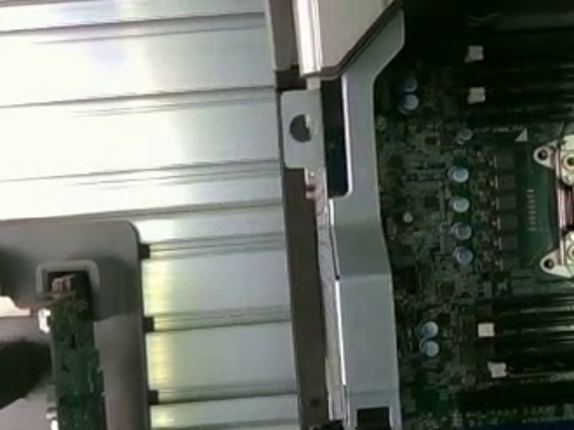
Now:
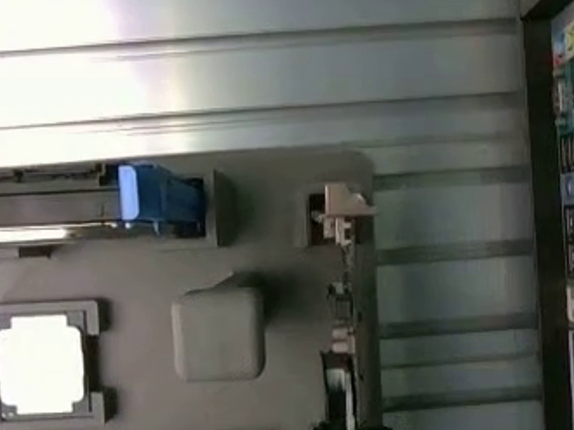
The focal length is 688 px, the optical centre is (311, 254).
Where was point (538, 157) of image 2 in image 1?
[293, 228]
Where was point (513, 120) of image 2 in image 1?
[277, 189]
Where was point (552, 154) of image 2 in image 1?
[307, 224]
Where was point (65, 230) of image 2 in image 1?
out of view
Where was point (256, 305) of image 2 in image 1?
out of view
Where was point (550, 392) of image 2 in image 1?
out of view
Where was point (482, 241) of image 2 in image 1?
[248, 308]
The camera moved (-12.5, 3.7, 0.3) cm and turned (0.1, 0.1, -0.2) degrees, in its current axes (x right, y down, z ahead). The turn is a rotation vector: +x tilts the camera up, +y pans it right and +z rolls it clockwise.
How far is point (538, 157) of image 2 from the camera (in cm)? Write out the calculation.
In image 1: (293, 228)
Lens distortion: small
Without the rotation = (293, 228) rotated by (-0.1, -0.1, 0.2) degrees = (292, 229)
Disparity in x = 292 − 538 = -246 px
Pixels from centre = 292 − 311 = -19 px
Depth = (focal length × move right − pixels from centre × move ahead) / disparity = (688 × (-12.5) − (-19) × 0.3) / (-246) = (-8600 − (-5.7)) / (-246) = -8594.3 / (-246) = 34.9 cm
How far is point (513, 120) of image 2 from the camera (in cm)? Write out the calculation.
In image 1: (277, 189)
Lens distortion: small
Without the rotation = (277, 189) rotated by (-0.1, -0.1, 0.2) degrees = (276, 190)
Disparity in x = 276 − 513 = -237 px
Pixels from centre = 276 − 311 = -35 px
Depth = (focal length × move right − pixels from centre × move ahead) / disparity = (688 × (-12.5) − (-35) × 0.3) / (-237) = (-8600 − (-10.5)) / (-237) = -8589.5 / (-237) = 36.2 cm
